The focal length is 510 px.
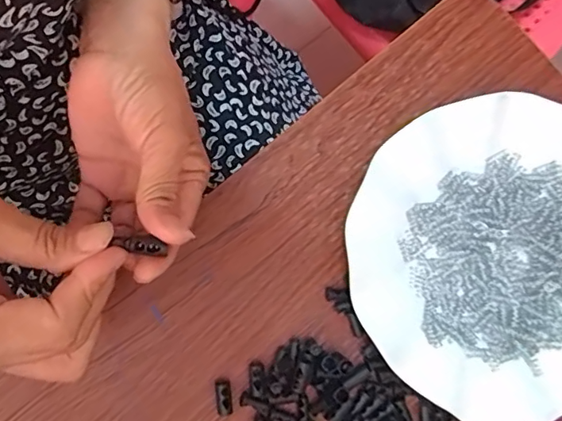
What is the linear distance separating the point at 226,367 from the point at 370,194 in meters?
0.138

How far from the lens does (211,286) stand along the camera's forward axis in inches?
12.55

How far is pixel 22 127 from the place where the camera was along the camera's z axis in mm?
323

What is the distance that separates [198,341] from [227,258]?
0.176ft

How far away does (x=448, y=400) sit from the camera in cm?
31.6

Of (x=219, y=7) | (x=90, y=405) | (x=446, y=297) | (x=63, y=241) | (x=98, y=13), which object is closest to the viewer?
(x=63, y=241)

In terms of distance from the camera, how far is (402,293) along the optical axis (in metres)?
0.332

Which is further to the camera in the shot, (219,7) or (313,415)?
(219,7)

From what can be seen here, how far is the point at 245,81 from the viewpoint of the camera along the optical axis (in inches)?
17.79

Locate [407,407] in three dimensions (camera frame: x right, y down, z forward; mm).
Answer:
(73, 118, 332)

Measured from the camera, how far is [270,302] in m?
0.327

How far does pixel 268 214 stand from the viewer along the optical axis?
1.082 feet

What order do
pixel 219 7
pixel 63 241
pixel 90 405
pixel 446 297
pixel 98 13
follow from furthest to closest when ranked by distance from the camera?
pixel 219 7
pixel 446 297
pixel 90 405
pixel 98 13
pixel 63 241

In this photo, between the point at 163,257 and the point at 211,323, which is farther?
the point at 211,323

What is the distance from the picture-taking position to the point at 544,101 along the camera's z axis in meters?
0.336

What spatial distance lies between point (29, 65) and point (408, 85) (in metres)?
0.239

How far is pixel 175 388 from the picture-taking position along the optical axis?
31.4cm

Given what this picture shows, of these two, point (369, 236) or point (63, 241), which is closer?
point (63, 241)

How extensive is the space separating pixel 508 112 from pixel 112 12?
24.5 centimetres

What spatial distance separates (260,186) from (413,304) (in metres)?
0.117

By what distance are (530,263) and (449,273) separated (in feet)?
0.164

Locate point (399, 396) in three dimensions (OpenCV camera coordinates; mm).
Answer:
(68, 111, 330)

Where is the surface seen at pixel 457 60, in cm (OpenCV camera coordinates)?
(11.3, -10.0, 35.5)
